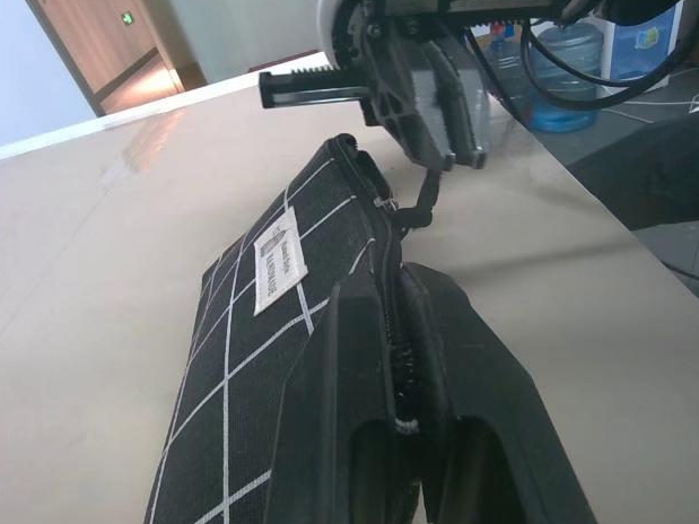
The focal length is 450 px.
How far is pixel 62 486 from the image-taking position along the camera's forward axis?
0.655 feet

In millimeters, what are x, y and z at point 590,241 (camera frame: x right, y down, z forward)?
(120, -10, 222)

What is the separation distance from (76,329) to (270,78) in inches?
8.52

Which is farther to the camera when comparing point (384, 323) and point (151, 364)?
point (151, 364)

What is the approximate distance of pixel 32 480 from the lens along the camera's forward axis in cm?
20.7

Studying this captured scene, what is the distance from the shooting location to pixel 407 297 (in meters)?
0.08

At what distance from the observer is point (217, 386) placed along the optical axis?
0.15 m

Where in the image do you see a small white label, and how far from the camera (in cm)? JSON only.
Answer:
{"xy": [278, 260], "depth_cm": 17.1}

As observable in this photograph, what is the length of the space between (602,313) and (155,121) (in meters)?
0.65

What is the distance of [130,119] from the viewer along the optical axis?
0.69 meters

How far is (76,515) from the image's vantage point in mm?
186

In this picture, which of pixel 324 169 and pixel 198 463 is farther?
pixel 324 169

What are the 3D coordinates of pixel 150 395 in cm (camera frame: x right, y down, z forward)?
(-10.1, 6.8, 22.6)

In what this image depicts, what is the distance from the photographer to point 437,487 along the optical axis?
62 mm

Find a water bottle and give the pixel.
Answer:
[557, 86]

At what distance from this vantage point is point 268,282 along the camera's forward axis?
16.6 cm

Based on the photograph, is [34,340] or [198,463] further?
[34,340]

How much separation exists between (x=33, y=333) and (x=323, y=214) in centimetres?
26.5

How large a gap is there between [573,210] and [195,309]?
0.735 ft
